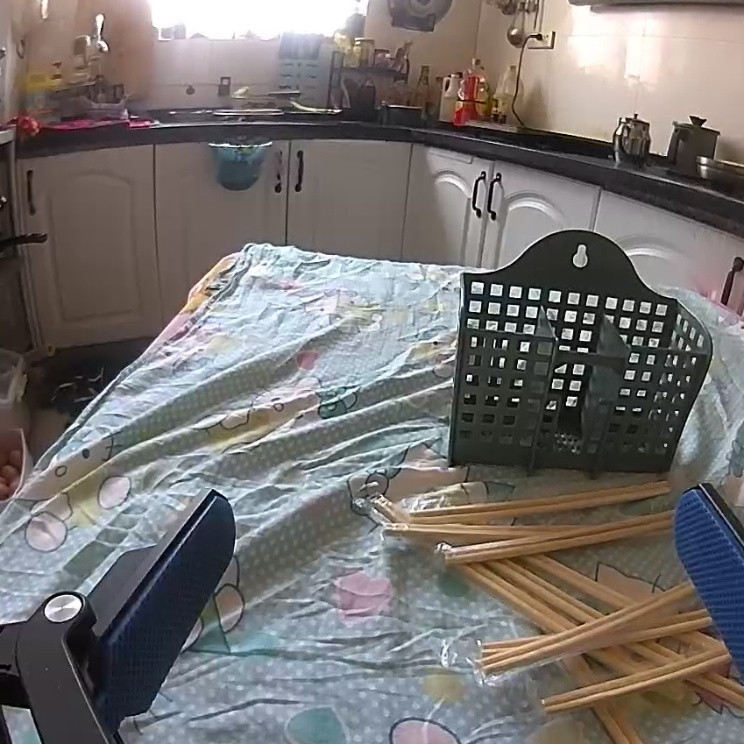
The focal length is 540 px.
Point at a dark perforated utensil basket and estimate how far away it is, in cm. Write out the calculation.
Pixel: (580, 368)
Edge pixels: (575, 468), (593, 233)
Size in pixels = √((593 - 575)² + (468 - 233)²) = 236 px
Real size ≈ 17.4 cm
Distance from the camera = focal length × real size / size in pixels = 540 × 17.4 / 236 = 39.8 cm
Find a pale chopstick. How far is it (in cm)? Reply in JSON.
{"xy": [614, 495], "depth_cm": 35.3}
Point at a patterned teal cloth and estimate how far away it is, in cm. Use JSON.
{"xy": [327, 720], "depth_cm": 19.2}
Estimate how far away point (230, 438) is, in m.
0.371
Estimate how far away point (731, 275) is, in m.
0.825
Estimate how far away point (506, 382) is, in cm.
35.4
